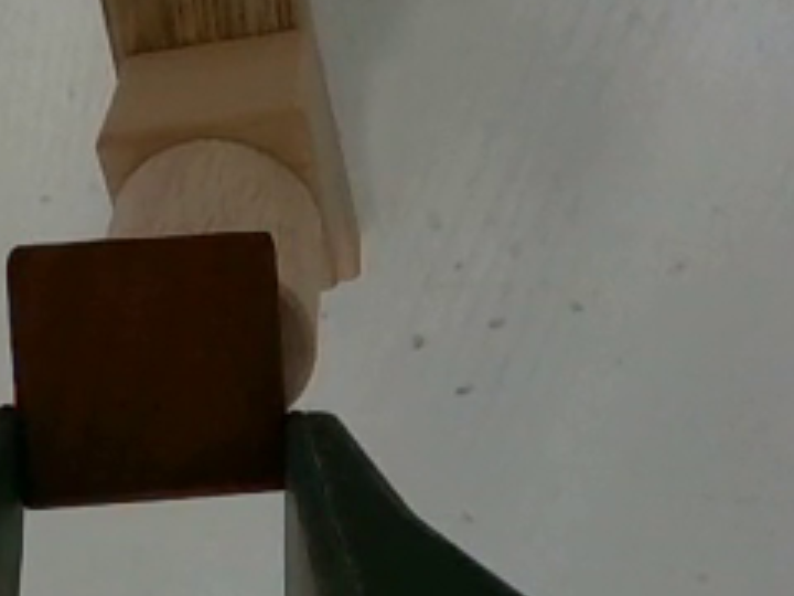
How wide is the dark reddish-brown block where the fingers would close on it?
3.0cm.
